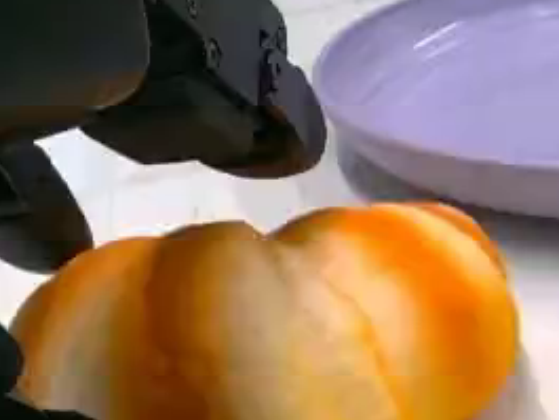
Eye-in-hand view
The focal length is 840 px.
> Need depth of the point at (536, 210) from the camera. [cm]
21.9cm
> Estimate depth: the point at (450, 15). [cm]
34.7cm
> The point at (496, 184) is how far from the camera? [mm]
218mm
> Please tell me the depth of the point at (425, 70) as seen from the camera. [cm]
33.0cm
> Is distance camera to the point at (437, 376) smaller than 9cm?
No
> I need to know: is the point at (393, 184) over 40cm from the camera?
No
